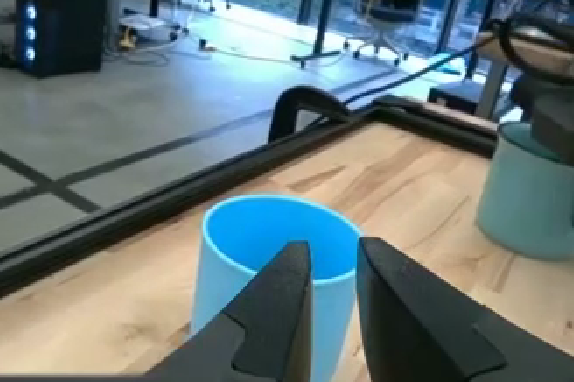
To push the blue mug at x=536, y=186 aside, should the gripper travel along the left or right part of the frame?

right

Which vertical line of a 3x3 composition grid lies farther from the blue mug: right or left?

left

